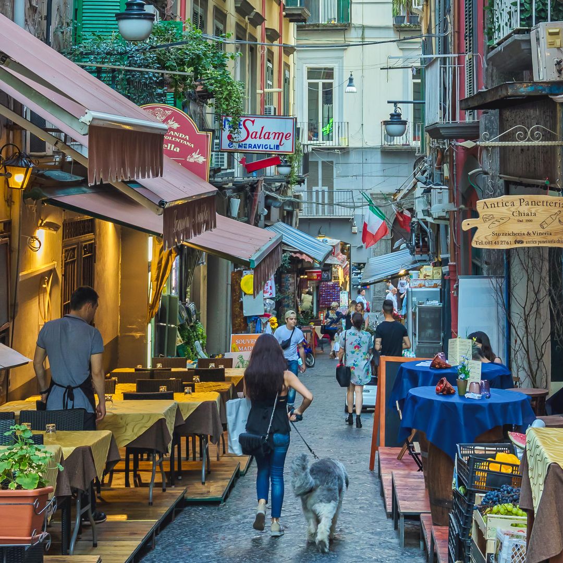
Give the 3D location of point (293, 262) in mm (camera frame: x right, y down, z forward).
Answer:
(397, -617, 32094)

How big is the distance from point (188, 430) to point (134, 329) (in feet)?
24.4

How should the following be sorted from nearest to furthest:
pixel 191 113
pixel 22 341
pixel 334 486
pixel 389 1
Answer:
1. pixel 334 486
2. pixel 22 341
3. pixel 191 113
4. pixel 389 1

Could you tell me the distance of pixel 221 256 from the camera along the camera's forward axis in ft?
39.2

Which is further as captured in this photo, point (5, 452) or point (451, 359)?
point (451, 359)

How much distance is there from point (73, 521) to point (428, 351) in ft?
40.6

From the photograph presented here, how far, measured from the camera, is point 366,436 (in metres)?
14.0

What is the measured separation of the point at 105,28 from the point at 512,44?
6.28 meters

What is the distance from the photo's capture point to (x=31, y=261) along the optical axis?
38.0ft

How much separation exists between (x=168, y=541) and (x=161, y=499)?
0.96 metres

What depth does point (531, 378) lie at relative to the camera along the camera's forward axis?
1251 centimetres

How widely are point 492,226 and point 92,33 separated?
7.20 m

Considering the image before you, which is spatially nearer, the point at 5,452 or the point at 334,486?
the point at 5,452

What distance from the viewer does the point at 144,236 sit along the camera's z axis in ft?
57.6

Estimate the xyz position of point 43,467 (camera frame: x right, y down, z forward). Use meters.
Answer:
(-1.39, 1.09, 5.80)

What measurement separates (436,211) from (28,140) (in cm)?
1031

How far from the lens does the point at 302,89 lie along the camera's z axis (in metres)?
41.8

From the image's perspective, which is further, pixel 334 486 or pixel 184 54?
pixel 184 54

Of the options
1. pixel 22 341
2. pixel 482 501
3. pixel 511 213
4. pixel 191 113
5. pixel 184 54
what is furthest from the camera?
pixel 191 113

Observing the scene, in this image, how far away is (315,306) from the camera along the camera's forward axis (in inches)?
1423

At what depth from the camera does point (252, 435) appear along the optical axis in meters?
8.32

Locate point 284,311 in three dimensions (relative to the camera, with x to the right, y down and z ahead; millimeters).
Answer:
(105, 933, 30812)

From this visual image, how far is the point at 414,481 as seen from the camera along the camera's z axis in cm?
938
